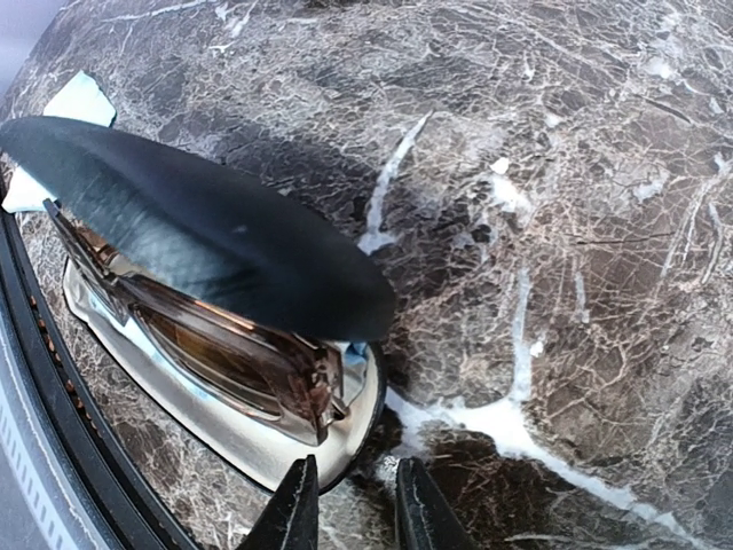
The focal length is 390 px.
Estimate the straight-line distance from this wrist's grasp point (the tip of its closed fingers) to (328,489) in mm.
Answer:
20

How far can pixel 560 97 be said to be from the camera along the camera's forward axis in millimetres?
108

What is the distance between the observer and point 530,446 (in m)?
0.09

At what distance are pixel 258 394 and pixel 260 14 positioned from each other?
183mm

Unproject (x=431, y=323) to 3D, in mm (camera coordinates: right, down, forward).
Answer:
(22, 14, 110)

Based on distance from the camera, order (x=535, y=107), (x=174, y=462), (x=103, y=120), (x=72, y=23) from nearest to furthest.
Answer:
(x=535, y=107) → (x=174, y=462) → (x=103, y=120) → (x=72, y=23)

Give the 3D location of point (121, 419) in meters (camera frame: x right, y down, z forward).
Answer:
(-0.104, 0.064, 0.146)

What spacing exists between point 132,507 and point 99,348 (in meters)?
0.08

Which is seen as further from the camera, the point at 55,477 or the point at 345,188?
the point at 55,477

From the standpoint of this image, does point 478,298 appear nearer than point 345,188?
Yes

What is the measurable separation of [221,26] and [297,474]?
21.6 cm

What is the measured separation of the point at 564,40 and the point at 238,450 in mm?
180

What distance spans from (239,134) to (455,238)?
99 mm

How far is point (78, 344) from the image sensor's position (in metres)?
0.17

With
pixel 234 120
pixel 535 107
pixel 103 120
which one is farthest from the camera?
pixel 103 120

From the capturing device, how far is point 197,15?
0.19 m

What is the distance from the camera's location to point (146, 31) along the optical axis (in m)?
0.21

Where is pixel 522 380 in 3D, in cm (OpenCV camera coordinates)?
(4.6, 2.8, 9.8)

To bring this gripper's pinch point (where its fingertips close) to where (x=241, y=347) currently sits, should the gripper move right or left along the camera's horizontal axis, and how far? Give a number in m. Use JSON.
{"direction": "left", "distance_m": 0.026}

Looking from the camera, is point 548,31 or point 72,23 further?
point 72,23

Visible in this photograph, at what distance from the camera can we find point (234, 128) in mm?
154

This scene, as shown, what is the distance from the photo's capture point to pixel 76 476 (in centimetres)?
15.3

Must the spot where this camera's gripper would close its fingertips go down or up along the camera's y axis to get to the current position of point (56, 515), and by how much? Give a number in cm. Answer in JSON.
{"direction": "down", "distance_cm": 8.6}

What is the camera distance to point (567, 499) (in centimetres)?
8.6

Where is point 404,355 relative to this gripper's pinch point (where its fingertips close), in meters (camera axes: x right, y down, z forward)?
(0.014, -0.029, 0.017)

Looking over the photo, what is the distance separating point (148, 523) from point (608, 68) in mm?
255

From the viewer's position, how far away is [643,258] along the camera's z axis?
91mm
